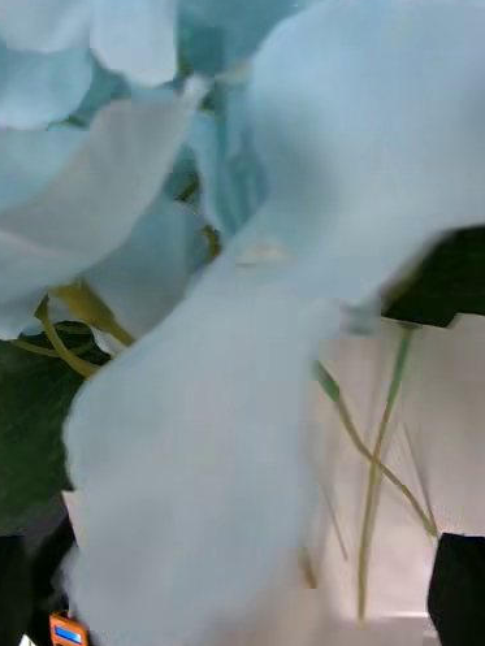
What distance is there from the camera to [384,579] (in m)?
0.28

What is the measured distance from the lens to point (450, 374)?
0.25 metres

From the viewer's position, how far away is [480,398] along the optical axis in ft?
0.81

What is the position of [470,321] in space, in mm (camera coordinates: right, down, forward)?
(107, -1, 242)

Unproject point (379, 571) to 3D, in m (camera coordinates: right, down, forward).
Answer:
(0.074, 0.135, 0.284)

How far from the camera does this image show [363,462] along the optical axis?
277mm

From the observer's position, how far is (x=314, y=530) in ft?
0.97

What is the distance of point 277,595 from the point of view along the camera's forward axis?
0.942 feet

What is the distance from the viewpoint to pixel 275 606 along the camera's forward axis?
0.924 feet

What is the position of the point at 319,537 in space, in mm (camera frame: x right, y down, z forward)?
(43, 121, 295)

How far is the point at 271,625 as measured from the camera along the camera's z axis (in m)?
0.27

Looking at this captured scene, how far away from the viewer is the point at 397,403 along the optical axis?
0.26 metres
